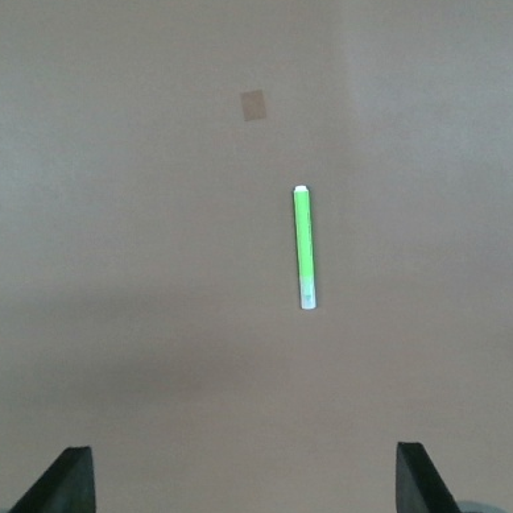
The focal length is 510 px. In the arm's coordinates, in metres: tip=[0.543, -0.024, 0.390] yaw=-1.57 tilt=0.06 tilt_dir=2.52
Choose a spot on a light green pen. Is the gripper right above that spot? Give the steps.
Light green pen: at (300, 194)
Going straight down, the gripper lands at: (283, 267)
Offset right in the image ≈ 0.019 m
Offset up in the image ≈ 0.080 m
Image right, in the arm's axes = (cos(yaw), sin(yaw)) = (cos(-1.57), sin(-1.57)) = (0.001, -1.000)
Image up, in the arm's axes = (-sin(yaw), cos(yaw)) = (1.000, 0.001)
Move = offset right × image right + offset up × image up = 0.019 × (0.001, -1.000) + 0.080 × (1.000, 0.001) = (0.080, -0.019) m
Goal = tip + move = (0.543, -0.024) + (0.080, -0.019) = (0.623, -0.043) m
Length of the move = √(0.080² + (-0.019)²) = 0.082 m
Lined up (within 0.02 m)? 0.082 ≥ 0.02, so no
